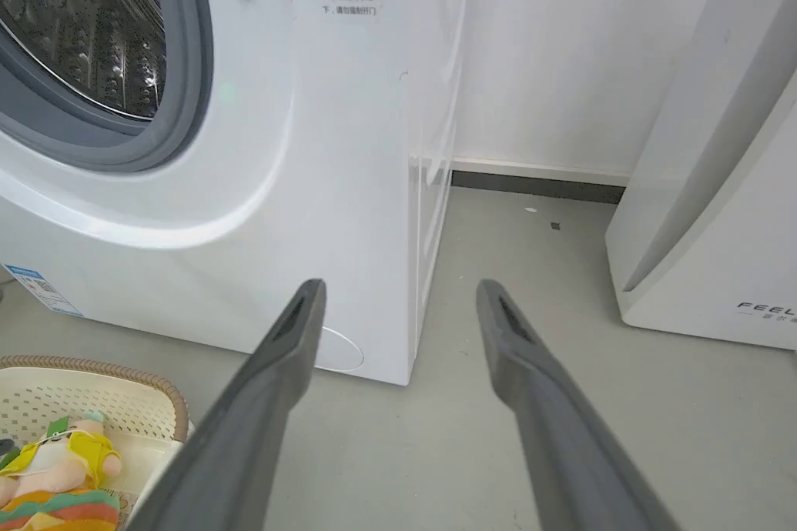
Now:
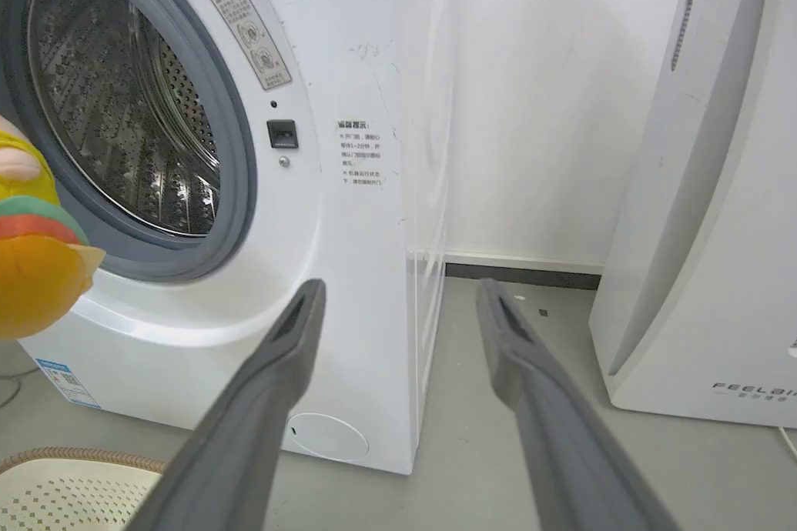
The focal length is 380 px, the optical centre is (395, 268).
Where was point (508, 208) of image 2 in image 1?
[527, 105]
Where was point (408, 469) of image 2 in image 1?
[405, 381]
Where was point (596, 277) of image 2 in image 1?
[619, 189]
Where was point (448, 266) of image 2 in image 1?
[455, 174]
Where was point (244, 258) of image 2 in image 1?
[204, 144]
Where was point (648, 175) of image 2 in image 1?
[708, 55]
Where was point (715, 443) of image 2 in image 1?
[727, 365]
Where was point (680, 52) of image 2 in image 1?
out of view
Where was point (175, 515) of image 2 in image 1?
on the gripper
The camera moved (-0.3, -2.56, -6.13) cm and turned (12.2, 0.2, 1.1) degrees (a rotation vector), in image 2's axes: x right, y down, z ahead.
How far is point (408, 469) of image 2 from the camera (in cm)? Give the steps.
In image 1: (405, 381)
Lens distortion: small
Without the rotation = (405, 381) rotated by (-12.2, -0.2, -1.1) degrees = (408, 476)
Parallax in y = 476 - 469 = 7 px, too small to triangulate
Estimated depth: about 51.4 cm
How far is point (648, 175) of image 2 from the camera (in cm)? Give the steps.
In image 1: (708, 55)
Lens distortion: too large to triangulate
Estimated depth: about 50.9 cm
